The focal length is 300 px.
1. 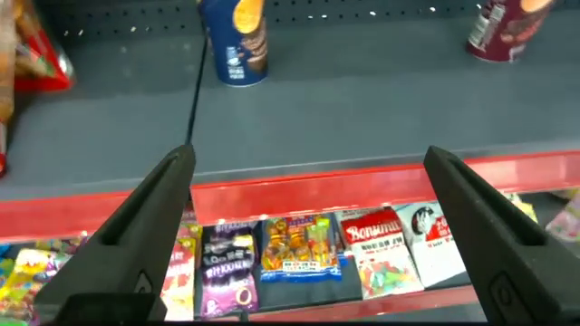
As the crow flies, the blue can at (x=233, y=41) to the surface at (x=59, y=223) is 24 cm.
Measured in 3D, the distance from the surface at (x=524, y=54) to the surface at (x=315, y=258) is 46 cm.
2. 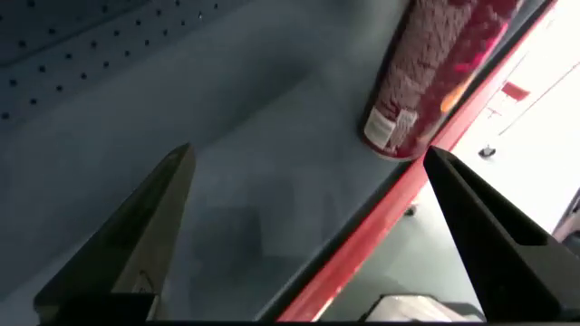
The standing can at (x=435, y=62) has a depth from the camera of 19 cm.
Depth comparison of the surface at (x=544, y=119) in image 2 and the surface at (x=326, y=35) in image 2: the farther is the surface at (x=544, y=119) in image 2.
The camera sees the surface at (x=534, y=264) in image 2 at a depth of 7 cm.
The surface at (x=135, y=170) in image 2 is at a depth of 26 cm.
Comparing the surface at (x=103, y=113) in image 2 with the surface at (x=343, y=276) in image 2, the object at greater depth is the surface at (x=103, y=113) in image 2.
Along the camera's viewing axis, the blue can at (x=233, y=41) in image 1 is 31 cm out.
